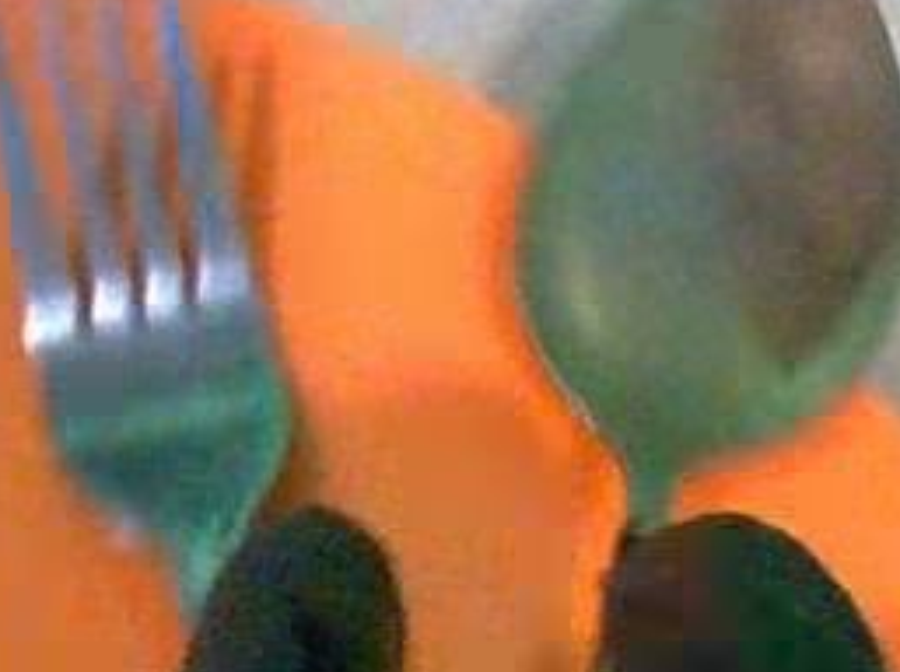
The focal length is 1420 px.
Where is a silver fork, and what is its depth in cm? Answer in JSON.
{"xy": [148, 341], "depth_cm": 14.2}
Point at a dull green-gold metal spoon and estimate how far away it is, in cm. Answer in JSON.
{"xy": [726, 176], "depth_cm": 14.0}
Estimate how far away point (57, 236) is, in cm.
14.6
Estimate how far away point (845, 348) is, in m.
0.138
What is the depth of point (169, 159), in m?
0.152
